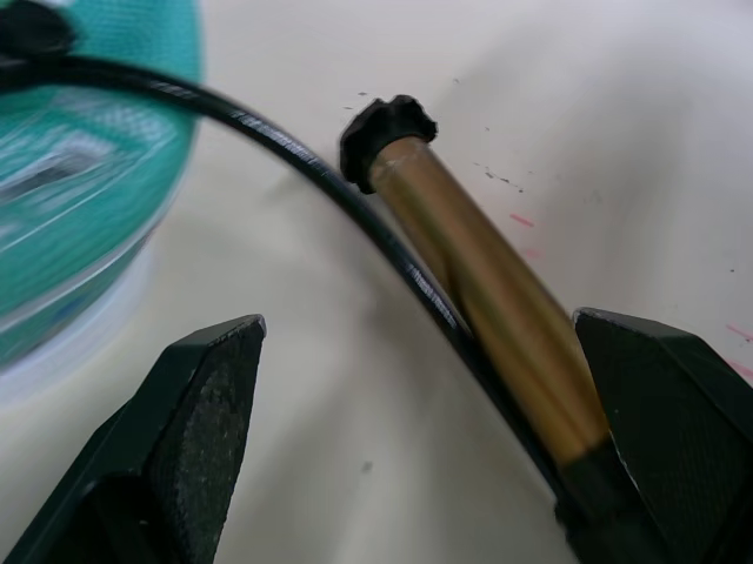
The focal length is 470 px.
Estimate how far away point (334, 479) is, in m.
0.136
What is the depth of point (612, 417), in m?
0.086
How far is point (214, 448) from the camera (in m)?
0.072
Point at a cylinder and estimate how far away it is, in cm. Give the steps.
Pixel: (493, 283)
Edge pixels: (467, 322), (535, 274)
Size in the image = sqrt((535 - 467)^2 + (322 - 274)^2) = 83 px
True size ≈ 2.7 cm
Distance from the camera = focal length * true size / size in the image = 470 * 2.7 / 83 = 15.3 cm
